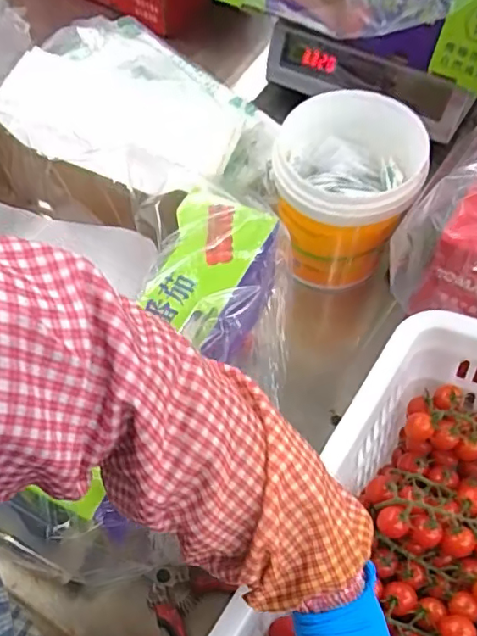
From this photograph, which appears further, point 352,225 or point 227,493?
point 352,225

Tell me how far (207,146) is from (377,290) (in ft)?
1.016

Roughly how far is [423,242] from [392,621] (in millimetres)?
341

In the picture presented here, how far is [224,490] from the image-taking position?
0.857 ft

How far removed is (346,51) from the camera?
0.855 m

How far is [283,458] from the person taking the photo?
276 mm

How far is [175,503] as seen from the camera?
26.0 centimetres

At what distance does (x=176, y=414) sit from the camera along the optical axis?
9.78 inches

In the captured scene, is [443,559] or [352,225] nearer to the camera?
[443,559]

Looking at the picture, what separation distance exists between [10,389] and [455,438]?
42.0cm

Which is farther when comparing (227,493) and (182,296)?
(182,296)

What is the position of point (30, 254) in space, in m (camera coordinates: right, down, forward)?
(-0.085, -0.021, 0.226)

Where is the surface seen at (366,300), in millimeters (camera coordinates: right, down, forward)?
(184, -7, 816)

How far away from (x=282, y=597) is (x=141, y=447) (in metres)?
0.142

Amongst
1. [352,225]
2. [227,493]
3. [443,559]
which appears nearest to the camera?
[227,493]

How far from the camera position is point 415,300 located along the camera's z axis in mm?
543

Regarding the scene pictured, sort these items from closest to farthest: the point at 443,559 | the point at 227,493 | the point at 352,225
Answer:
the point at 227,493
the point at 443,559
the point at 352,225

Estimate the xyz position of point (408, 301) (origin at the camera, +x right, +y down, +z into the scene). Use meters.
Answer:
(0.164, -0.004, 0.547)

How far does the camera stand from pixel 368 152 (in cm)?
74.1

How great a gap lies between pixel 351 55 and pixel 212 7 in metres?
0.284

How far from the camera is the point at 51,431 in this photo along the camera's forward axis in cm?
20.3

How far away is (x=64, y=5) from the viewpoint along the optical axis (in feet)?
3.893

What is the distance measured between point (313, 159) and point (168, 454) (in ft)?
1.865
